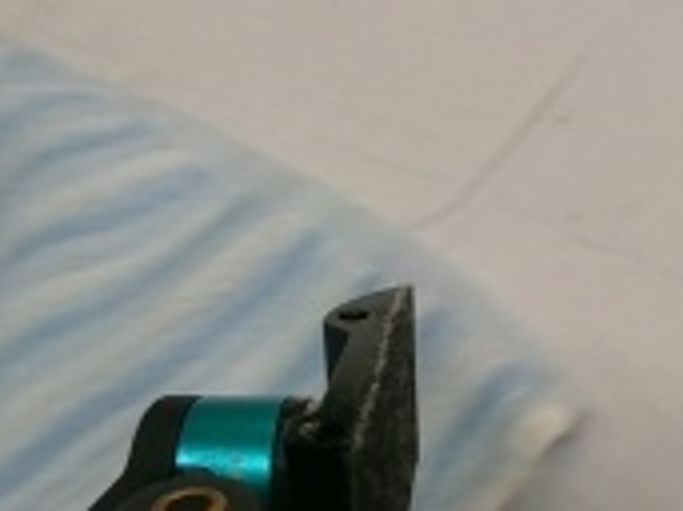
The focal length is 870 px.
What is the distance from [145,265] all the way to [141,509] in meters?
0.12

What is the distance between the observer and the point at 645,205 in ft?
0.55

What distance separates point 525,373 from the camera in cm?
15.0

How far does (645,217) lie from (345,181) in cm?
6.3

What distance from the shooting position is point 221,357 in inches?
6.61

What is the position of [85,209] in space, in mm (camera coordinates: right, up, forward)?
(-53, 9, 197)

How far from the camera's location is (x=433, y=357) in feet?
0.51

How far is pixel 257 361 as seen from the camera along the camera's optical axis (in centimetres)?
16.6

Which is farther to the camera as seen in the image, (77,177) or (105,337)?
(77,177)

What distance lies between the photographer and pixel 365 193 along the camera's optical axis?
0.611ft

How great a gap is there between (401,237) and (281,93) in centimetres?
5.6

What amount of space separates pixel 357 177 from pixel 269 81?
0.136 feet

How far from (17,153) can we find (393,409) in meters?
0.15

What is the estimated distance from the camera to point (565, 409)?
14.4 centimetres

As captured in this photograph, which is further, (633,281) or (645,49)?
(645,49)

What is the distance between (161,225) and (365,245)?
0.04 metres

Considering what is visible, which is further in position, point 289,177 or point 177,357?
point 289,177

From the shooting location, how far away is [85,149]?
209mm

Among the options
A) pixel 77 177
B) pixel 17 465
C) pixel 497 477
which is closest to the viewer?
pixel 497 477

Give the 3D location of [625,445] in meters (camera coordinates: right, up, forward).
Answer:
(0.047, -0.031, 0.137)

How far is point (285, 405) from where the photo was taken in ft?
0.27

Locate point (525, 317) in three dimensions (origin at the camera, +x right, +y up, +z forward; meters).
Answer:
(0.034, -0.011, 0.158)

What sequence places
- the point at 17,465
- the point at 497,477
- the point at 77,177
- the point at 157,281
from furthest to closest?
the point at 77,177 → the point at 157,281 → the point at 17,465 → the point at 497,477
